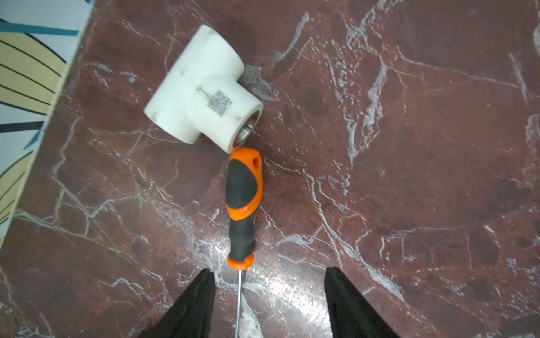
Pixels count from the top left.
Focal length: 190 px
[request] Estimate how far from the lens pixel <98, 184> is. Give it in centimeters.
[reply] about 15.8 centimeters
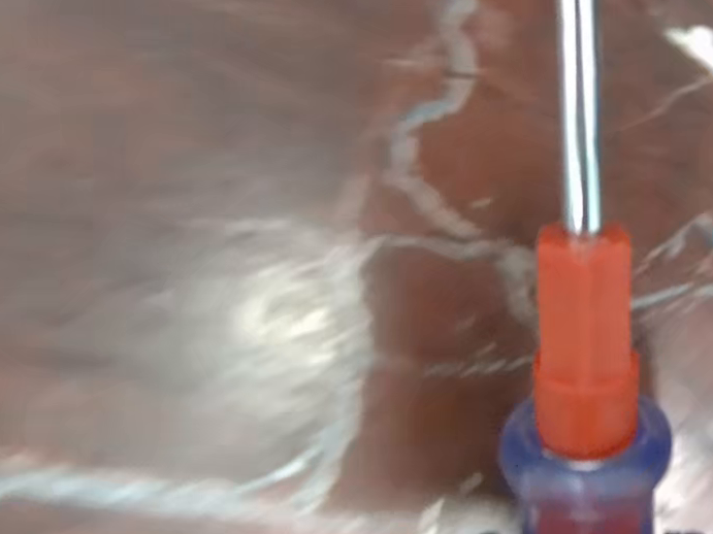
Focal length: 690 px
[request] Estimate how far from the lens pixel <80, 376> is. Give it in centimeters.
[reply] about 11.4 centimeters
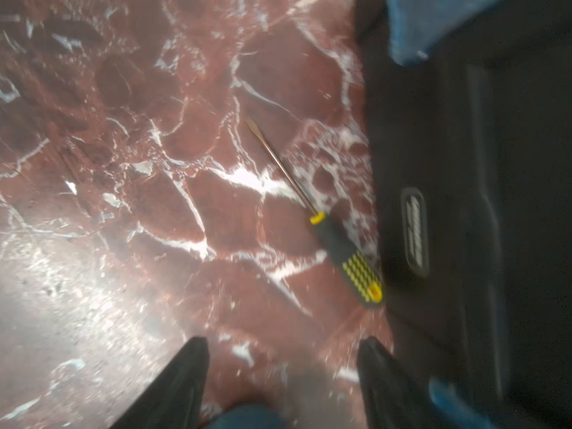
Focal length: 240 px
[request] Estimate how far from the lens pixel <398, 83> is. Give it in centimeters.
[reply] about 17.5 centimeters
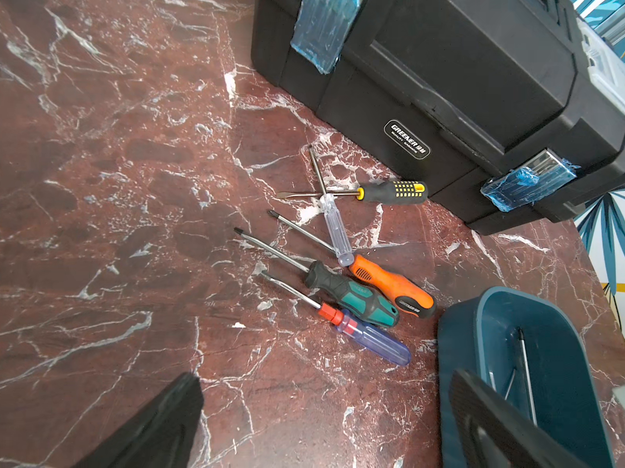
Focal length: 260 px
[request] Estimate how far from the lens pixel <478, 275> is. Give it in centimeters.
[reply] about 34.7 centimeters
